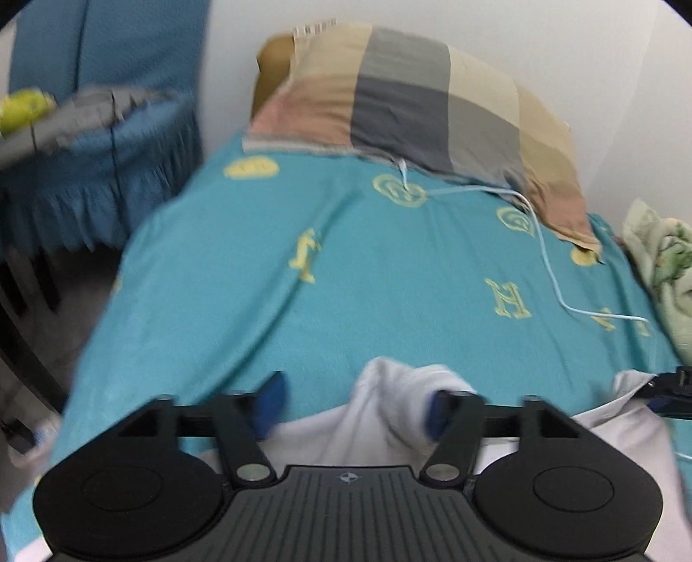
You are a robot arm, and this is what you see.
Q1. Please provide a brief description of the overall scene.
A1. The photo shows a bed covered with a teal sheet bearing yellow motifs, with a multicoloured pillow at its far end and a white cable lying across it. A blue-covered chair holding some items stands to the left, against a pale wall. Black gripper parts and some crumpled white fabric occupy the foreground.

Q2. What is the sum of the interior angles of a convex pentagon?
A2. The interior angles of a convex pentagon sum to 540 degrees.

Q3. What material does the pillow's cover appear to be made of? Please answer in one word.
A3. Fabric

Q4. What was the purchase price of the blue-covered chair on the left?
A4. The price of the chair cannot be determined from the photo.

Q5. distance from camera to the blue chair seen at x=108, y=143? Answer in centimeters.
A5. 34.2

